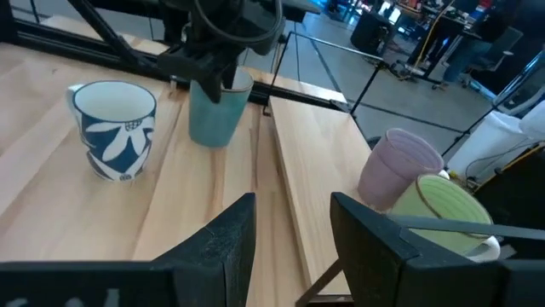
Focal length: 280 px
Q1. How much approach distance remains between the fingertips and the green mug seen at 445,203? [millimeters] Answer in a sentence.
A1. The approach-axis offset between the TCP and the green mug seen at 445,203 is 184 mm.

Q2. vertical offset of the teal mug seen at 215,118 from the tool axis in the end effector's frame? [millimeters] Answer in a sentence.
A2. The up/down move of the end effector in its own frame that lines it up with the teal mug seen at 215,118 is 40 mm down.

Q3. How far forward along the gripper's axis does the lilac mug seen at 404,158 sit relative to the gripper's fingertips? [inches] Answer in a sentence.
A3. To be level with the lilac mug seen at 404,158, the gripper must still advance 9.0 in.

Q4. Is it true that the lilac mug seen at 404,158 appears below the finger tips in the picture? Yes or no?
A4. No.

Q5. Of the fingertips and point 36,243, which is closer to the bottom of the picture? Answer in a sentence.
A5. Point 36,243 is closer to the bottom edge than the fingertips.

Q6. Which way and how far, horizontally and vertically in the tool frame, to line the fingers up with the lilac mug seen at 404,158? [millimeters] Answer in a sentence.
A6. To center the lilac mug seen at 404,158 on the tool axis, the gripper moves 158 mm to the right and 70 mm down.

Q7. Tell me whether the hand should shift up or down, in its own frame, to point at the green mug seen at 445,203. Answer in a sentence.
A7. For pointing at the green mug seen at 445,203, the required vertical shift in the gripper's own frame is down.

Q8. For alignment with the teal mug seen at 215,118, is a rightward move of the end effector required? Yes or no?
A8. no

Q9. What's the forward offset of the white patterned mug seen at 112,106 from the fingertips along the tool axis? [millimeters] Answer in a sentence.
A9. Moving straight along its axis, the tool tip reaches the level of the white patterned mug seen at 112,106 after 248 mm.

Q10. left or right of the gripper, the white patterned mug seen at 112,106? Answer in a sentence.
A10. Compared with the jaws, the white patterned mug seen at 112,106 is off to the left.

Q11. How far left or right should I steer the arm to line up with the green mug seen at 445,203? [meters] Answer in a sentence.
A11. Seen from the wrist camera, the green mug seen at 445,203 is offset from the fingertips by 0.194 m to the right.

